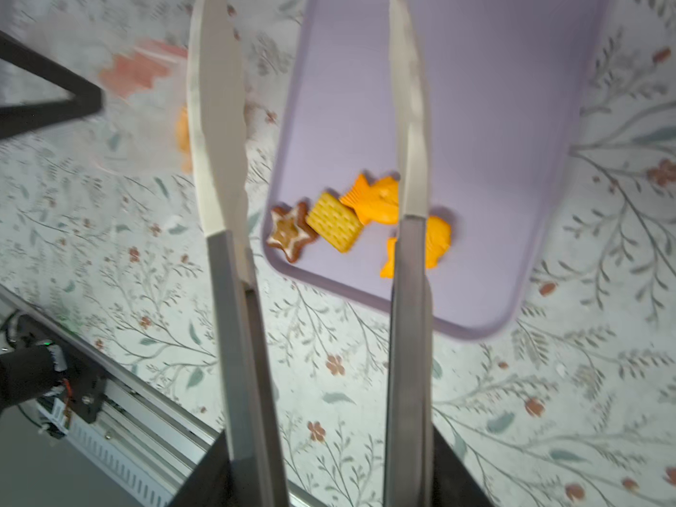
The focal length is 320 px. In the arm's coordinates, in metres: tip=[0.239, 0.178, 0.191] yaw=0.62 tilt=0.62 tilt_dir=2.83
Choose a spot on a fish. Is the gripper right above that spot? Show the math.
Fish: at (373, 201)
Where the gripper would land: (332, 433)
Offset right in the image ≈ -0.034 m, after correcting for the viewing angle (in raw pixels, the point is right of the landing spot)
Offset up in the image ≈ 0.092 m
Image right, in the arm's axes = (cos(yaw), sin(yaw)) = (cos(0.62), sin(0.62)) = (0.814, 0.581)
Image up, in the arm's axes = (-sin(yaw), cos(yaw)) = (-0.581, 0.814)
Move = offset right * image right + offset up * image up = -0.034 * (0.814, 0.581) + 0.092 * (-0.581, 0.814) = (-0.081, 0.055) m
Target = tip + move = (0.239, 0.178) + (-0.081, 0.055) = (0.158, 0.233) m
Distance to move = sqrt((-0.081)^2 + 0.055^2) = 0.098 m
Lined up (within 0.02 m)? 0.098 >= 0.02, so no
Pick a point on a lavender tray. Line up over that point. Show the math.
Lavender tray: at (508, 25)
Where the gripper would land: (332, 433)
Offset right in the image ≈ 0.063 m
Offset up in the image ≈ 0.211 m
Image right, in the arm's axes = (cos(yaw), sin(yaw)) = (cos(0.62), sin(0.62)) = (0.814, 0.581)
Image up, in the arm's axes = (-sin(yaw), cos(yaw)) = (-0.581, 0.814)
Move = offset right * image right + offset up * image up = 0.063 * (0.814, 0.581) + 0.211 * (-0.581, 0.814) = (-0.071, 0.208) m
Target = tip + move = (0.239, 0.178) + (-0.071, 0.208) = (0.168, 0.386) m
Distance to move = sqrt((-0.071)^2 + 0.208^2) = 0.220 m
Lined up before the move (within 0.02 m)? 0.220 >= 0.02, so no
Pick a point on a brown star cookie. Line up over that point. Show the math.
Brown star cookie: at (291, 235)
Where the gripper would land: (332, 433)
Offset right in the image ≈ -0.109 m
Offset up in the image ≈ 0.068 m
Image right, in the arm's axes = (cos(yaw), sin(yaw)) = (cos(0.62), sin(0.62)) = (0.814, 0.581)
Image up, in the arm's axes = (-sin(yaw), cos(yaw)) = (-0.581, 0.814)
Move = offset right * image right + offset up * image up = -0.109 * (0.814, 0.581) + 0.068 * (-0.581, 0.814) = (-0.128, -0.008) m
Target = tip + move = (0.239, 0.178) + (-0.128, -0.008) = (0.111, 0.170) m
Distance to move = sqrt((-0.128)^2 + (-0.008)^2) = 0.128 m
Lined up before the move (within 0.02 m)? 0.128 >= 0.02, so no
